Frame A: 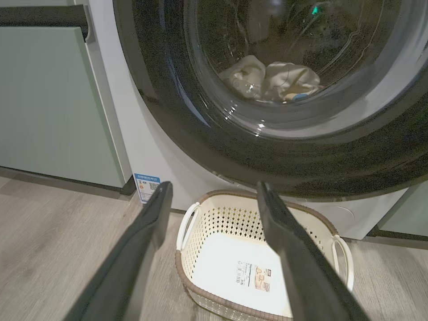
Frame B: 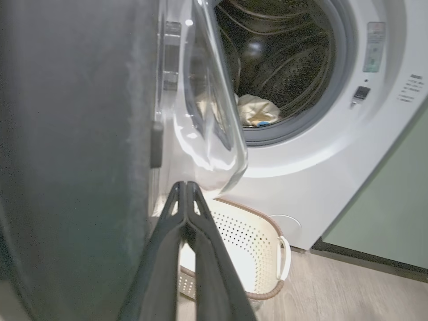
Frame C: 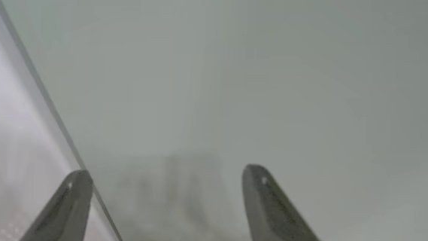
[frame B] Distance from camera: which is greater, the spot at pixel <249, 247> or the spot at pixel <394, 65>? the spot at pixel <249, 247>
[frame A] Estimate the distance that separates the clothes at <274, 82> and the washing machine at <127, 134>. Around 0.315 m.
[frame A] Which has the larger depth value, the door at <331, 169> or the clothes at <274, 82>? The clothes is the more distant one.
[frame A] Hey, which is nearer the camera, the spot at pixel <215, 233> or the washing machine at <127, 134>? That's the washing machine at <127, 134>.
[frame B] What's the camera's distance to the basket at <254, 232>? Looks like 0.597 m.
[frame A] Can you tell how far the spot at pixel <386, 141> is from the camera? That's 0.312 m.
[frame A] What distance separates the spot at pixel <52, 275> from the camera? The camera is 0.499 m from the spot at pixel <52, 275>.
